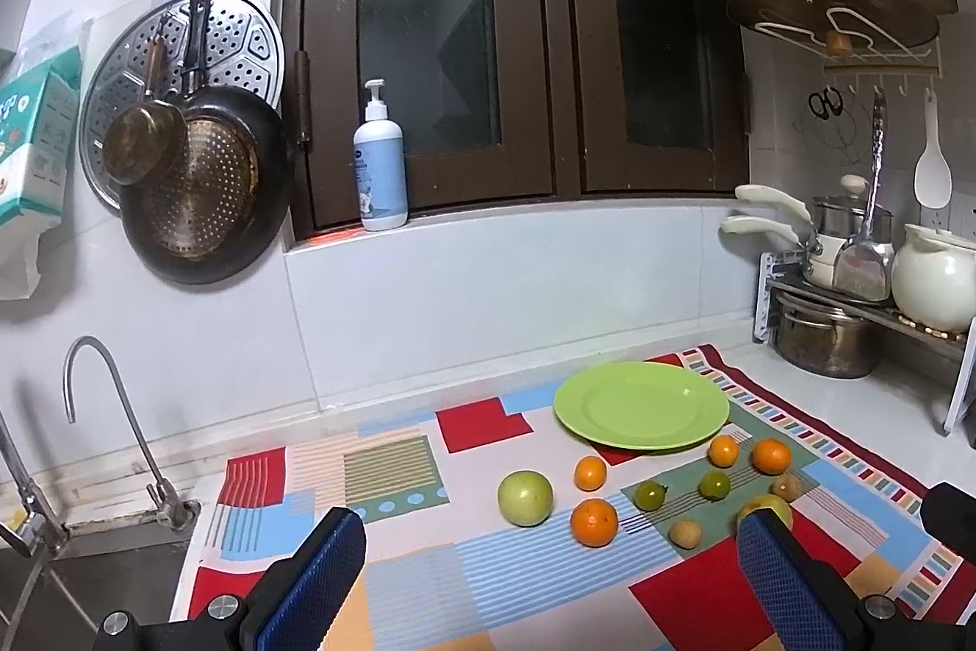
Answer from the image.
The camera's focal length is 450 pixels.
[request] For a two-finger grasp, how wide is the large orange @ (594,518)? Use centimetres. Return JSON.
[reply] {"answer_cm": 3.9}
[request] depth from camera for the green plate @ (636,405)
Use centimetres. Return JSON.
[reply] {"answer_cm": 57.5}
